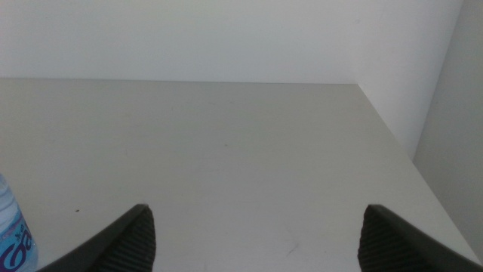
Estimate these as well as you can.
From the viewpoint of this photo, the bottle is 25 cm away.
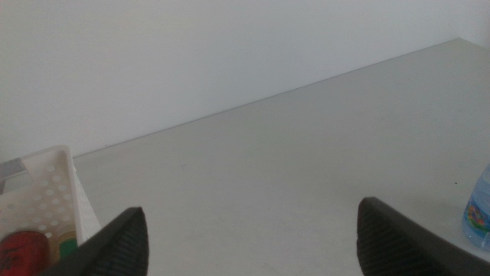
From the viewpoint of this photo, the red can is 42 cm away.
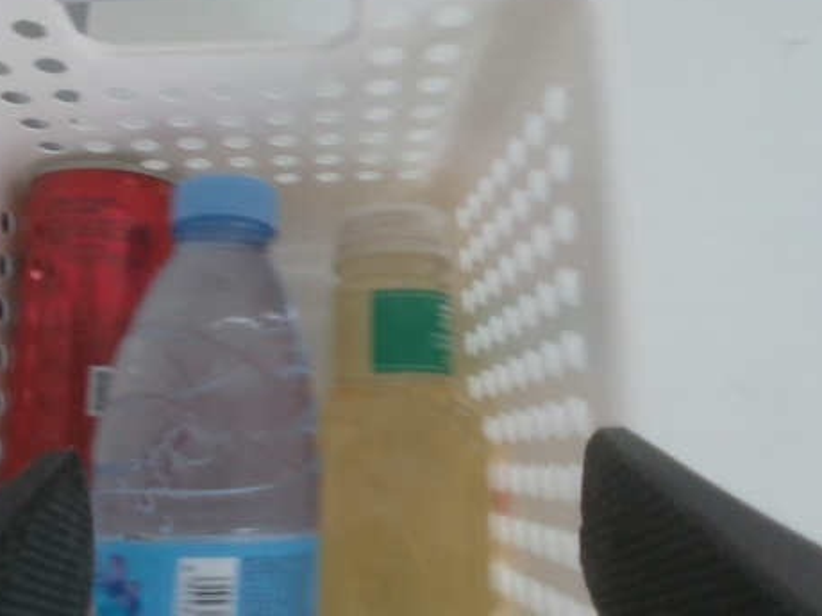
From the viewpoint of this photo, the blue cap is 24 cm away.
